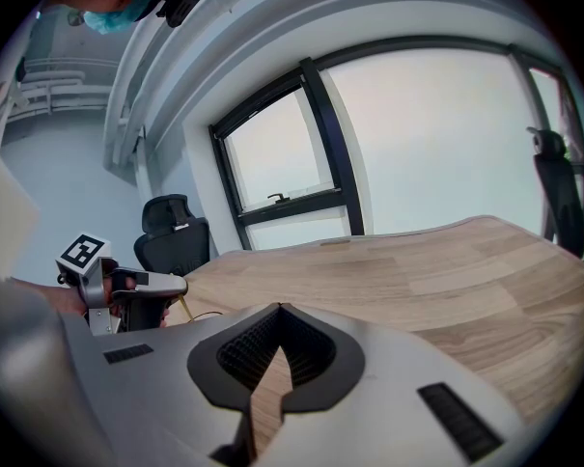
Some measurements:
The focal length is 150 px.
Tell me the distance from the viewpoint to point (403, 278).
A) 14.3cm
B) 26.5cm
B) 26.5cm
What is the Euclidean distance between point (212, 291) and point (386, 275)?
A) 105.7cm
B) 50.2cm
B) 50.2cm
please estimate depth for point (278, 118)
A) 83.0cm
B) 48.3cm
A) 83.0cm
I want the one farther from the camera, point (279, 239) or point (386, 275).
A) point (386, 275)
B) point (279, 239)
B) point (279, 239)
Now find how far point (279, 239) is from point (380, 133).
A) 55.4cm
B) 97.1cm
B) 97.1cm
